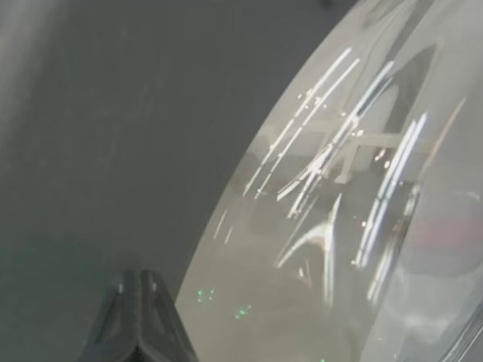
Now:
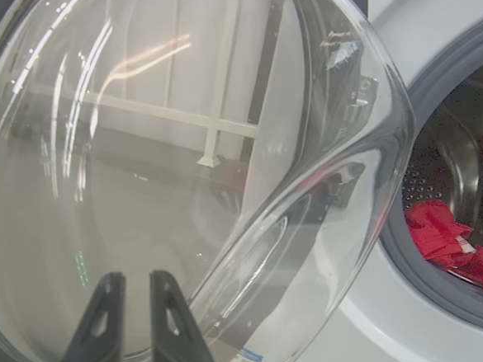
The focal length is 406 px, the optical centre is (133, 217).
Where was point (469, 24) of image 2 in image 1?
out of view
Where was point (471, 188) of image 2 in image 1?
out of view
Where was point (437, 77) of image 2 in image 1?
out of view
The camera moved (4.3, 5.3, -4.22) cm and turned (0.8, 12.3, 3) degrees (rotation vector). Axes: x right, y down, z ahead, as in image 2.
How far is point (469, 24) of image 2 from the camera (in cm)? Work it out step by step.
Match in image 1: out of view, so can't triangulate
Depth ~ 34.5 cm
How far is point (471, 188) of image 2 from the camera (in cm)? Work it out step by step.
Match in image 1: out of view, so can't triangulate
Depth ~ 63.3 cm
